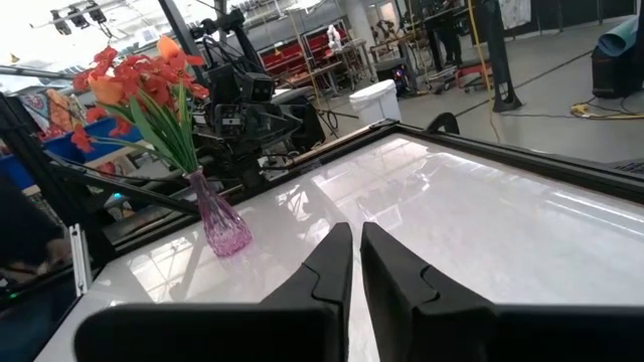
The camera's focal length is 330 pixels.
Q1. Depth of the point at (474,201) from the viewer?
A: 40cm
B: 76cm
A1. A

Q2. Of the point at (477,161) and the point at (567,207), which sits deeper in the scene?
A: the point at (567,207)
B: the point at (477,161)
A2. B

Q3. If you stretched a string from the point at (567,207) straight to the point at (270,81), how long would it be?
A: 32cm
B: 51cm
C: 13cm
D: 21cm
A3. B

